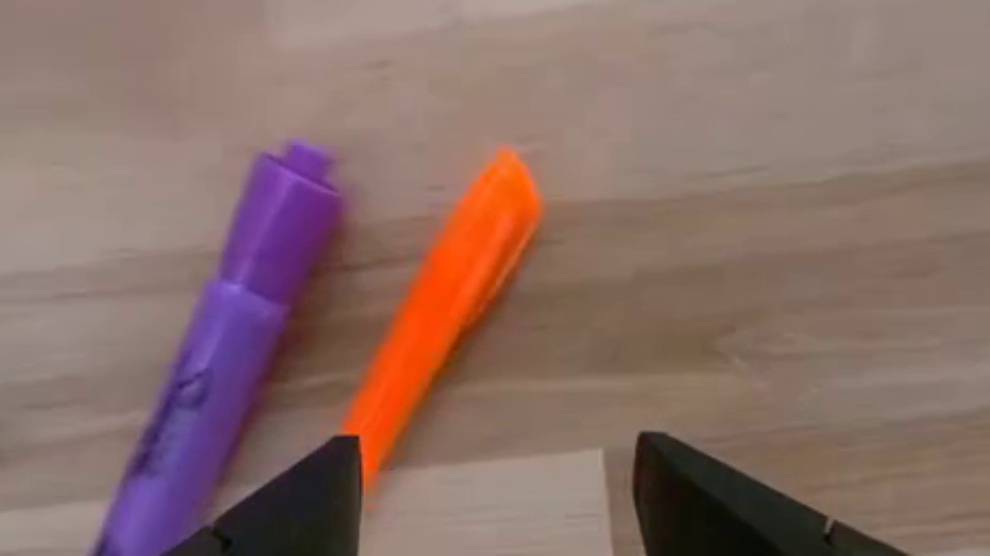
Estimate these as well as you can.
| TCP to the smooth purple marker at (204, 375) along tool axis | 0.034 m |
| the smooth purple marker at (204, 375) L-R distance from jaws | 0.058 m left |
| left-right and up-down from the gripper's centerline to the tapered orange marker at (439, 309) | 0.011 m left and 0.013 m up |
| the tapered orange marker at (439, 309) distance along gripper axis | 0.037 m |
